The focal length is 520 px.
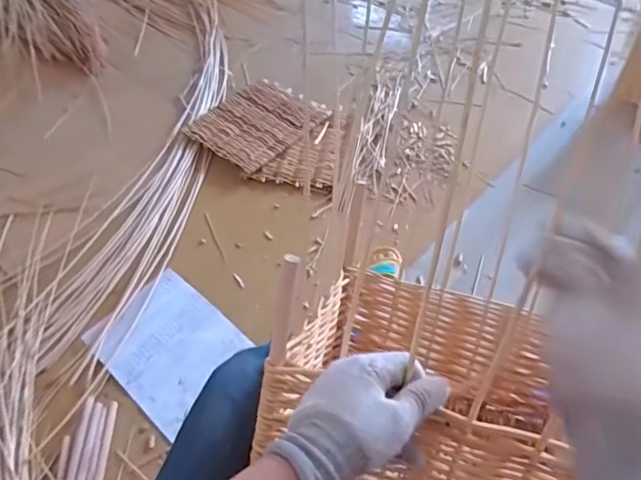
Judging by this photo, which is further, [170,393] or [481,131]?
[481,131]

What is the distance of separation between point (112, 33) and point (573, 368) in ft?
5.561

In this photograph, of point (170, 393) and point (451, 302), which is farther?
point (170, 393)

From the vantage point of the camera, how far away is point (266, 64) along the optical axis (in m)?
1.536

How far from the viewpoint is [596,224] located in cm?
117.4

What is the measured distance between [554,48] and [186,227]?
1.166 meters

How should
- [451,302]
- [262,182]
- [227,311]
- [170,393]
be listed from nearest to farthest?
[451,302]
[170,393]
[227,311]
[262,182]

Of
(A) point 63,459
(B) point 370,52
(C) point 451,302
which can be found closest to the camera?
(C) point 451,302

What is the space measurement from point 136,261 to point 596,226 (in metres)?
0.999

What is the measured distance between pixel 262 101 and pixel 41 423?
0.898 meters

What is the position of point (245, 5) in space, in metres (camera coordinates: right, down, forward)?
(-0.247, -0.773, 1.712)

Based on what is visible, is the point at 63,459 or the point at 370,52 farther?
the point at 370,52

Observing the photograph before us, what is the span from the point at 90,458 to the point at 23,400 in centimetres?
15.6

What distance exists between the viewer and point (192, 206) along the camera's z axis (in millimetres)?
1208

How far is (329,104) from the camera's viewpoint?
139.8 cm

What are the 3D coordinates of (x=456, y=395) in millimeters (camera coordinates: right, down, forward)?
(180, 206, 704)

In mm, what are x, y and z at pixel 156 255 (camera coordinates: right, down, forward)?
(-350, 33, 1112)

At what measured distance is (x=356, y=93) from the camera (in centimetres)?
141.4

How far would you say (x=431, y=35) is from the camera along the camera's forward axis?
1587 millimetres

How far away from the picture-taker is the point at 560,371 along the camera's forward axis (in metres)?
0.311

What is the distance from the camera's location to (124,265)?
1.097 metres

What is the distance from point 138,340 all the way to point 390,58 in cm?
103.9

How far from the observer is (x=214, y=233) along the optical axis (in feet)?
3.787
